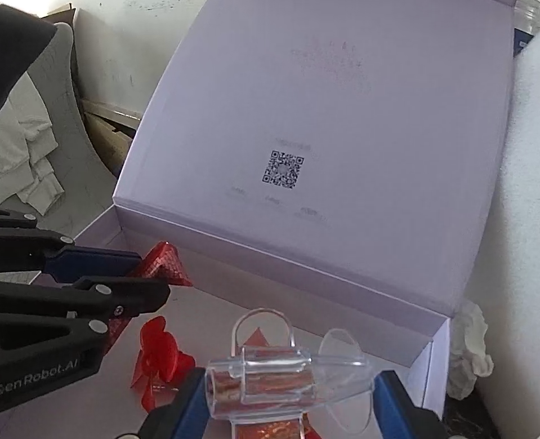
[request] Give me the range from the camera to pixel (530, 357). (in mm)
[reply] 133 millimetres
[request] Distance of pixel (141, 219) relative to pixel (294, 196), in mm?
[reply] 102 millimetres
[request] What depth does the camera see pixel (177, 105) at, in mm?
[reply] 219 millimetres
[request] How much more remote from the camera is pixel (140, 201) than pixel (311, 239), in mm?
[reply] 35 millimetres
